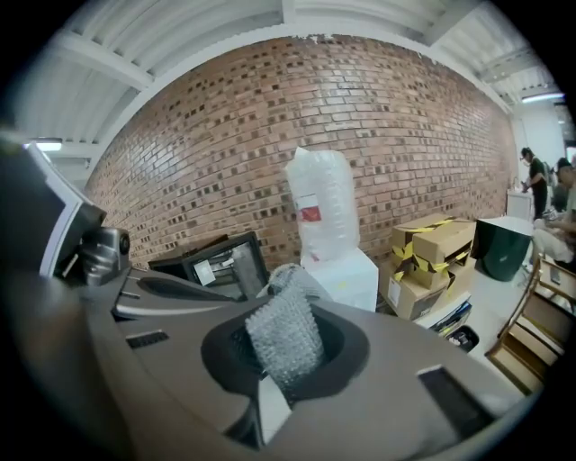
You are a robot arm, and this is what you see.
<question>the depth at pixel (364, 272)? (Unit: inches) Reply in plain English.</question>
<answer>From where the picture was taken, pixel (364, 272) is about 19.0 in away.</answer>
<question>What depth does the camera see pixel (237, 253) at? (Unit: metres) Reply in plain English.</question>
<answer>The z-distance from the camera to pixel (237, 253) is 0.666 m.</answer>
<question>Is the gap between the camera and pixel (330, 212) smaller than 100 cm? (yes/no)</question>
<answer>yes</answer>
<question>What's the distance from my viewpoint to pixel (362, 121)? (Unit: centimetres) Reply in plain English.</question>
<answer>Measured from the camera, pixel (362, 121) is 64.5 cm away.</answer>
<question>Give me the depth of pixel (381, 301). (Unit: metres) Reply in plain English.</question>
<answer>Along the camera's viewing axis, pixel (381, 301) is 0.913 m out.</answer>
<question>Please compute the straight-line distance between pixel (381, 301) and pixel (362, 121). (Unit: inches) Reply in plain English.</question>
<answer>As the crow flies, pixel (381, 301) to pixel (362, 121) is 52.0 in.</answer>
